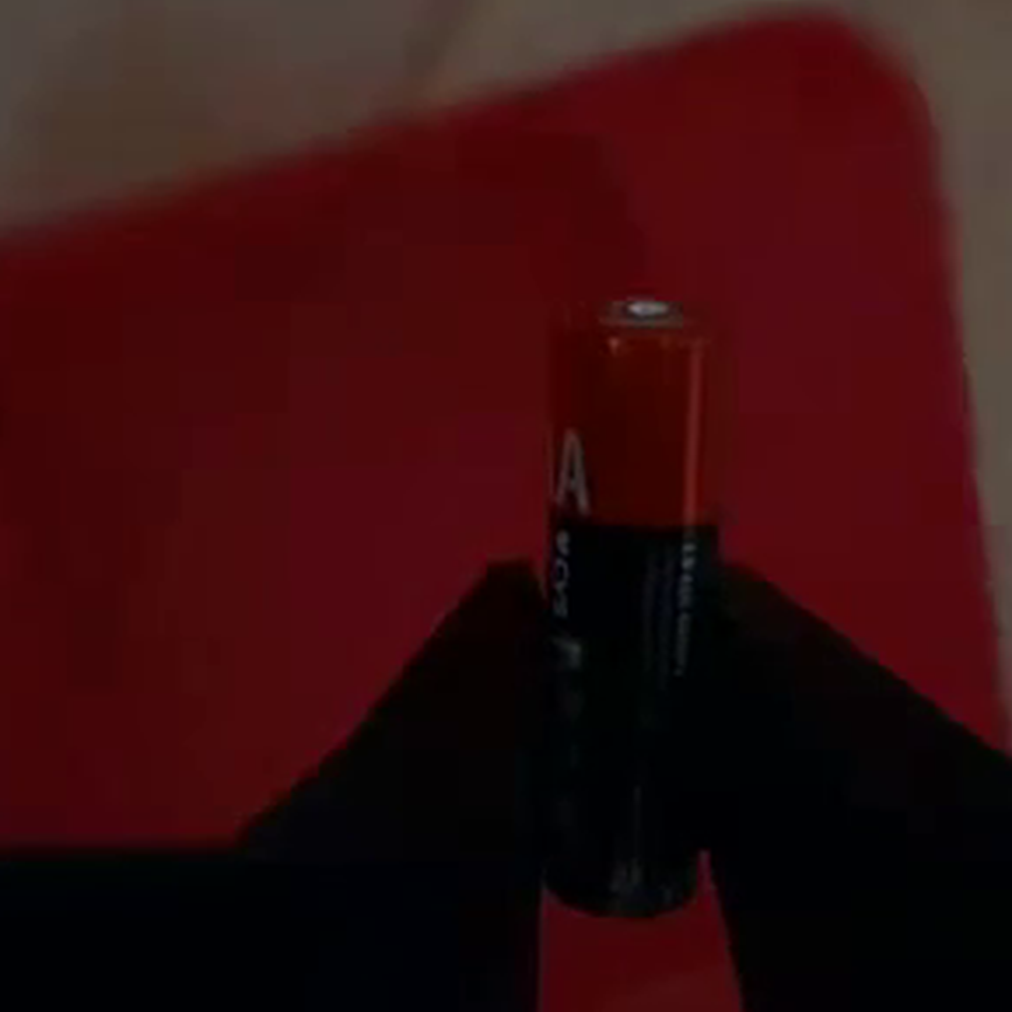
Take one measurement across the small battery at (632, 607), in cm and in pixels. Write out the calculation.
Real size ≈ 1.3 cm
Endpoints: (550, 606), (712, 608)
Size in pixels = sqrt((712 - 550)^2 + (608 - 606)^2) = 162 px
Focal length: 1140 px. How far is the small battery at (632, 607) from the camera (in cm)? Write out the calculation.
Distance = focal length * real size / size in pixels = 1140 * 1.3 / 162 = 9.1 cm
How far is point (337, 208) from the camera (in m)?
0.170
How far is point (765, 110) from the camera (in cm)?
18.9
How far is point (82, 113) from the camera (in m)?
0.157
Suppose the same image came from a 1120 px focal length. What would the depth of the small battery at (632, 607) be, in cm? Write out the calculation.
Distance = focal length * real size / size in pixels = 1120 * 1.3 / 162 = 9.0 cm
